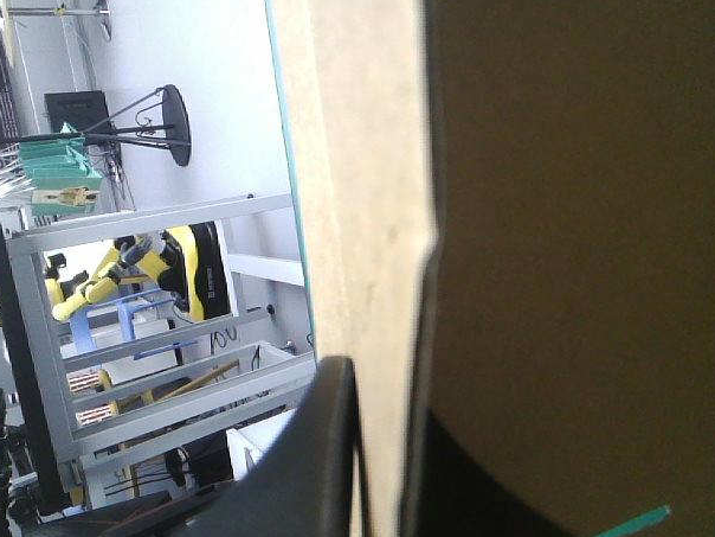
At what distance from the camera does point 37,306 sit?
1.453 metres

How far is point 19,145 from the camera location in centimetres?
327.4

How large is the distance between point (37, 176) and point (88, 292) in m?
0.690

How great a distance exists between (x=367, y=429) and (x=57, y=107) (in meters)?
5.296

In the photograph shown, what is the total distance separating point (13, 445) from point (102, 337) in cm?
184.6

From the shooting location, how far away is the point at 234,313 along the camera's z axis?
2.719 m

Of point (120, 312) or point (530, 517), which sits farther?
point (120, 312)

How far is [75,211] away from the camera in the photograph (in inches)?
128.36

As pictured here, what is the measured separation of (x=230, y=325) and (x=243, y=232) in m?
0.434

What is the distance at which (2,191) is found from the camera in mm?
3196

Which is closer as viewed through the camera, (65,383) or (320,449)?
(320,449)

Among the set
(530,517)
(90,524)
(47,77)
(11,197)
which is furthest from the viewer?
(47,77)

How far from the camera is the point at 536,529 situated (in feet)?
0.209

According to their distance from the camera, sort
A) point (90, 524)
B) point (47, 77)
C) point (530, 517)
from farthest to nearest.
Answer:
point (47, 77) > point (90, 524) > point (530, 517)

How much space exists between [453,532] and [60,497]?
5.550ft

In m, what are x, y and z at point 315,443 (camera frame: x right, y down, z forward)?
(-0.006, 0.025, 0.084)

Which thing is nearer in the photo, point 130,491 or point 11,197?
point 130,491

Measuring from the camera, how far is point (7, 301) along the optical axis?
140.9 centimetres

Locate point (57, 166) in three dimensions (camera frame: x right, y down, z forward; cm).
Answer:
(-163.9, -55.9, 320.7)

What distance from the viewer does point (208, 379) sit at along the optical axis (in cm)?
276.8

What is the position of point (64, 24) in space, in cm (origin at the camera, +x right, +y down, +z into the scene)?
(-238.3, -199.0, 473.6)

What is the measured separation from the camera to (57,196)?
10.382 feet

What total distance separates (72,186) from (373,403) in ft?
11.408
